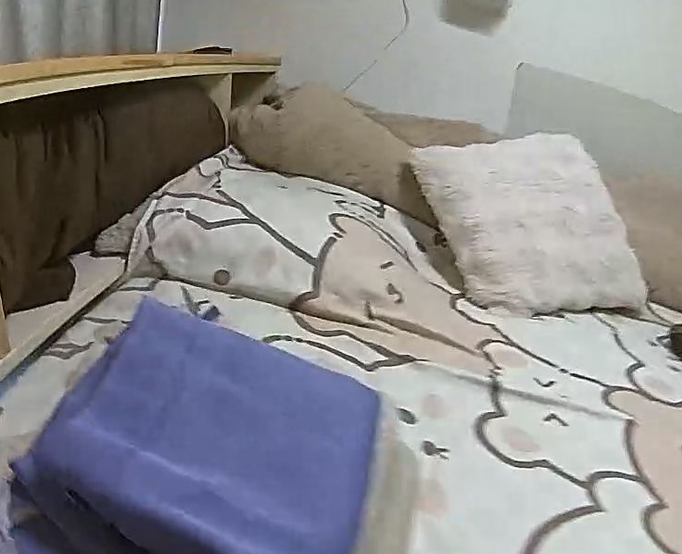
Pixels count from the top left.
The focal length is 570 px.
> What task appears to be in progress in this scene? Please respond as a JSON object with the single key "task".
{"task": "folding fabric items on a bed"}
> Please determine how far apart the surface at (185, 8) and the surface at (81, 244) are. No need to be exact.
899mm
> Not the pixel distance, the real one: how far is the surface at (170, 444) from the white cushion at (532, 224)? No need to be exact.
769mm
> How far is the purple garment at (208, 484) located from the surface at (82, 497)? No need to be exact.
65mm
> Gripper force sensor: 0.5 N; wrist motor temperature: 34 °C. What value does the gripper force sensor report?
The gripper force sensor reports 0.5 N.
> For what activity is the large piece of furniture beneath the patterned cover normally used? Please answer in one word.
Sleeping
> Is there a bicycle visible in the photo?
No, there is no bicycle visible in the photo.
